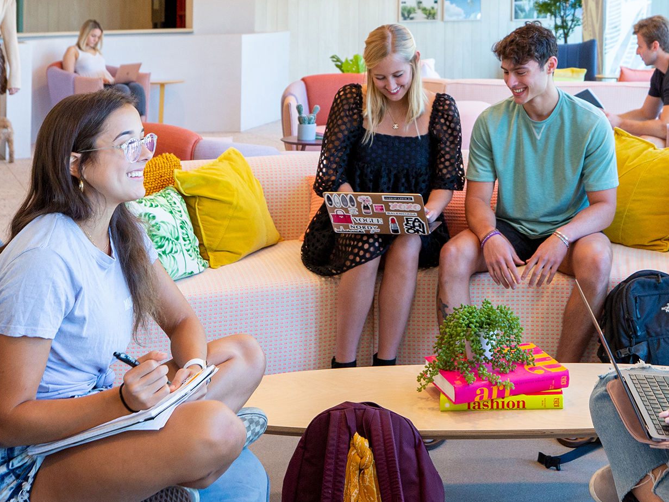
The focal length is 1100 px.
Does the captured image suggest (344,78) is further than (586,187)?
Yes

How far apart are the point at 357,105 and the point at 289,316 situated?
76 cm

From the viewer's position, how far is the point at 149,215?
3.52 metres

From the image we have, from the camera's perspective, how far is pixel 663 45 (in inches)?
234

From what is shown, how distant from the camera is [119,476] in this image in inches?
72.2

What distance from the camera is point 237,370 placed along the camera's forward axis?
232 centimetres

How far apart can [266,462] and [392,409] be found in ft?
2.70

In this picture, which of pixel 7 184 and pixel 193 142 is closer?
pixel 193 142

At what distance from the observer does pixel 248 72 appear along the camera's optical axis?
1287cm

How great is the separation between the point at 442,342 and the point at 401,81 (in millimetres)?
1260

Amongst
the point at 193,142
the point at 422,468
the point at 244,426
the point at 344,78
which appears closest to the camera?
the point at 244,426

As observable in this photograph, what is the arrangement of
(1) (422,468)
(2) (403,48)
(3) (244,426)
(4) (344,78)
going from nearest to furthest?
1. (3) (244,426)
2. (1) (422,468)
3. (2) (403,48)
4. (4) (344,78)

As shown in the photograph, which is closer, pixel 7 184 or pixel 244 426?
pixel 244 426

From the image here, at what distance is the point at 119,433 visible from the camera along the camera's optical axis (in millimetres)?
1875

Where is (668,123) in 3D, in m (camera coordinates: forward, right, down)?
(5.69, 1.77, -0.68)

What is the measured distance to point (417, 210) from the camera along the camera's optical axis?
3479mm

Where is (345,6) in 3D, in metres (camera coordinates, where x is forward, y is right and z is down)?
(14.18, 0.15, -3.13)

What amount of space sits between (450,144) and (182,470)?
2119 mm

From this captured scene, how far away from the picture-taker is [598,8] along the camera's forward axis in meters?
11.8

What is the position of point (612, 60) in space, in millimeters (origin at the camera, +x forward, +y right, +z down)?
(11812, 3046, -2100)

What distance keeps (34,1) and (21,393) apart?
1469cm

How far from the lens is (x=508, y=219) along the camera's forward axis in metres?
3.73

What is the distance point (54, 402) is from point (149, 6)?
1475 cm
